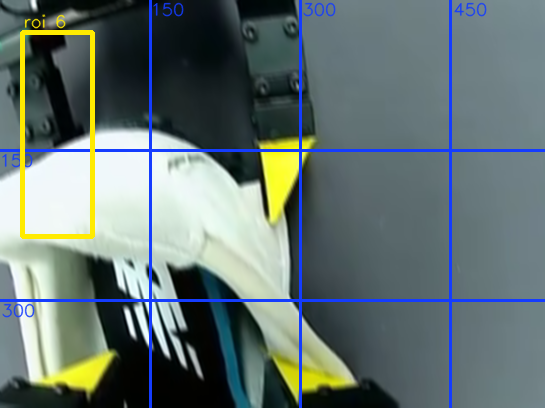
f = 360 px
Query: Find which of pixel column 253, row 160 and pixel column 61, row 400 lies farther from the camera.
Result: pixel column 253, row 160
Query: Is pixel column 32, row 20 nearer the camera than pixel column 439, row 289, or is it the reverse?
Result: pixel column 32, row 20
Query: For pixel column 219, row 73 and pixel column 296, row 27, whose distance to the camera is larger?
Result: pixel column 219, row 73
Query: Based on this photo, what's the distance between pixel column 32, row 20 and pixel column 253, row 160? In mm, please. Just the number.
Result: 115
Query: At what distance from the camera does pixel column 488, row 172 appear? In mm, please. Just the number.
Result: 158
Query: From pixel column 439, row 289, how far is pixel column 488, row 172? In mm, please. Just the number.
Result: 64
